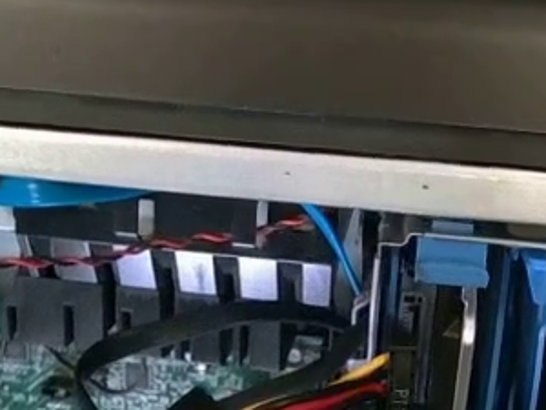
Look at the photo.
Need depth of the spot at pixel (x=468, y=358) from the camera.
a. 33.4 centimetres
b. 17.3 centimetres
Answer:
b
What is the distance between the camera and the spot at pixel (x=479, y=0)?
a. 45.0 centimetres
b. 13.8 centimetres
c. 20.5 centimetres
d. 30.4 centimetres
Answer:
b
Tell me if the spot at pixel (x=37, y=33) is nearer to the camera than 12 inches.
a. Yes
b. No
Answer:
a
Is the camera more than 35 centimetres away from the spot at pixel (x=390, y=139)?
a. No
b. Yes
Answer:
a
